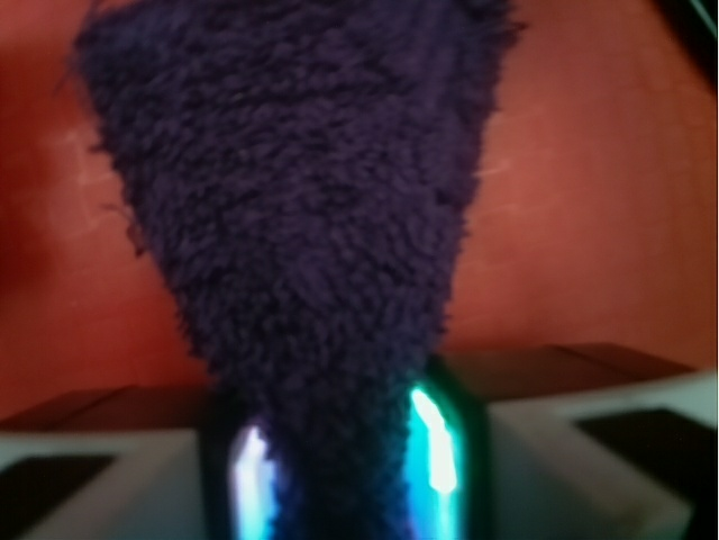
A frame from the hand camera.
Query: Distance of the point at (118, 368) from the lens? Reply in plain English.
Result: Looks like 6.9cm.
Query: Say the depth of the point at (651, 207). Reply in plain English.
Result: About 7.1cm from the camera.
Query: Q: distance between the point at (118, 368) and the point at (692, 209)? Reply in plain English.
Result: My estimate is 12.1cm.
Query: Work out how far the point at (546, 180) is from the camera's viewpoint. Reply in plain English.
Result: The point at (546, 180) sits about 7.0cm away.
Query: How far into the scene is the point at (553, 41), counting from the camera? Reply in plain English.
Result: I'd say 6.8cm.
